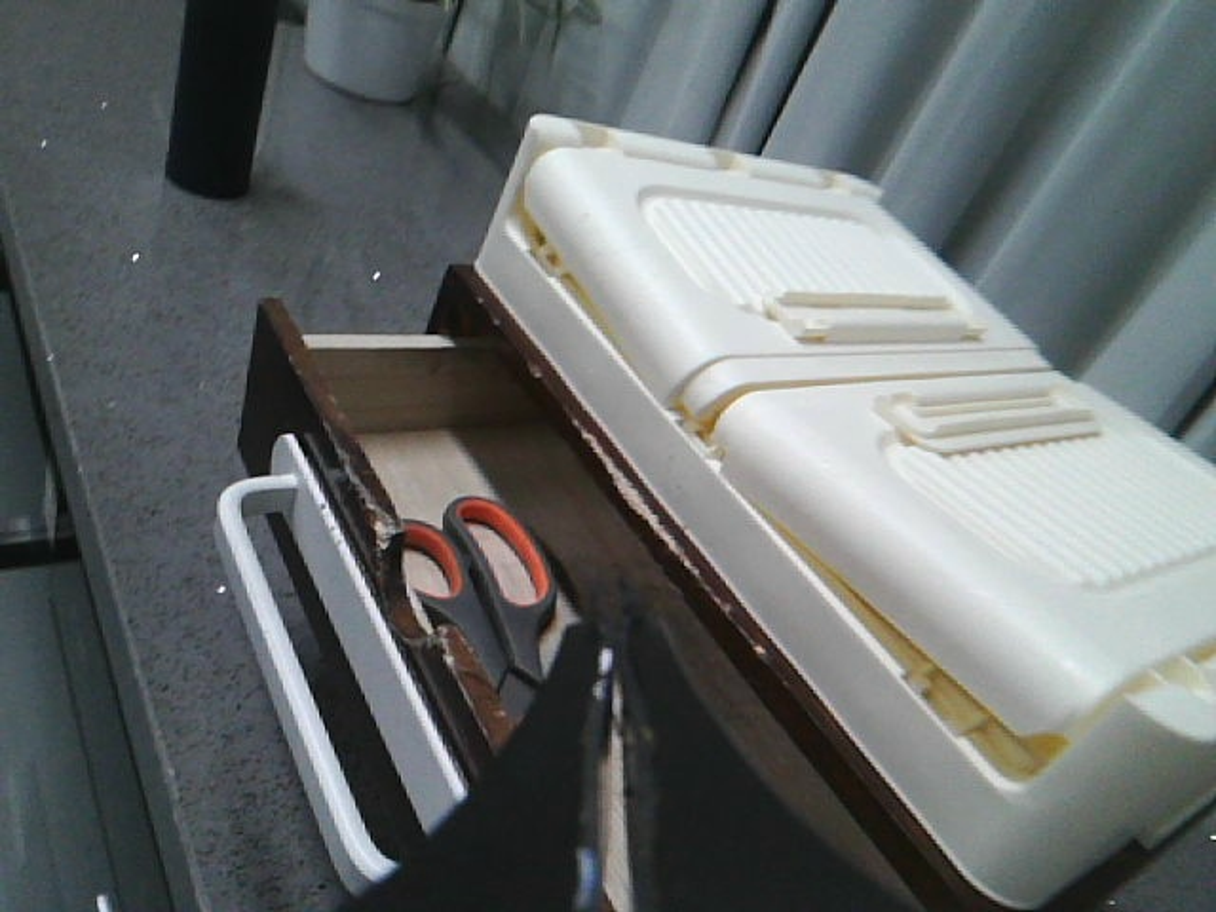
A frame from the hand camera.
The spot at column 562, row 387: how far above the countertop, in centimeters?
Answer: It's 21.0 centimeters up.
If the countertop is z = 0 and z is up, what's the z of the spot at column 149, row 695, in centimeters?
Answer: It's 0.0 centimeters up.
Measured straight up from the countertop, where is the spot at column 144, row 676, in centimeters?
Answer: Its height is 0.0 centimeters.
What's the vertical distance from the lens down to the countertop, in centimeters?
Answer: The camera is at 39.8 centimeters.
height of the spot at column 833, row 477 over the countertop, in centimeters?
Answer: It's 26.3 centimeters up.
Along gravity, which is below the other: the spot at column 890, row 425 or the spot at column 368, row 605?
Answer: The spot at column 368, row 605 is lower.
